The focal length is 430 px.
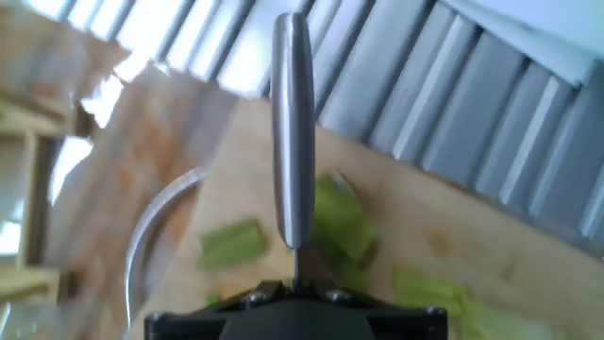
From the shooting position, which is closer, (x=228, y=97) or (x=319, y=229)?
(x=319, y=229)

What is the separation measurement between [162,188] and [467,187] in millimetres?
215

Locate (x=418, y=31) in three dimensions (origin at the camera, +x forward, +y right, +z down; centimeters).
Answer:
(31.0, 8.2, -9.7)

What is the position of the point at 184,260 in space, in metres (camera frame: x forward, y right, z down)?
(0.282, -0.080, 0.062)

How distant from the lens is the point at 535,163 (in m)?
0.301

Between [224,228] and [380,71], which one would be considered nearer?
[224,228]

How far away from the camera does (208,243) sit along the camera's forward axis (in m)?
0.281

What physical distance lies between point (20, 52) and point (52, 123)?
0.070 meters

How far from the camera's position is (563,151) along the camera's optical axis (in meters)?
0.301

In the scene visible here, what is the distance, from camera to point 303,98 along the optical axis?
6.02 inches

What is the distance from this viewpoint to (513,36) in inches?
12.00

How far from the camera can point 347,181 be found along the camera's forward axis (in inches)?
11.10

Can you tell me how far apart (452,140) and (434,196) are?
49mm

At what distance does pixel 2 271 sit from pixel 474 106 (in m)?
0.345

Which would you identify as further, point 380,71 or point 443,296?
point 380,71

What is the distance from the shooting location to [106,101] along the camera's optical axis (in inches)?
12.19

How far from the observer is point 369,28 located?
311mm

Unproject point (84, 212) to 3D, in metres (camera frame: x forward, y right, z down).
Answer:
(0.303, -0.156, 0.032)

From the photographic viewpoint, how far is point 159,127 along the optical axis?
307mm

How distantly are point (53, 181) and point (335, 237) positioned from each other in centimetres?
20.4

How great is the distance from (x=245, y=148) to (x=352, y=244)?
0.094 meters
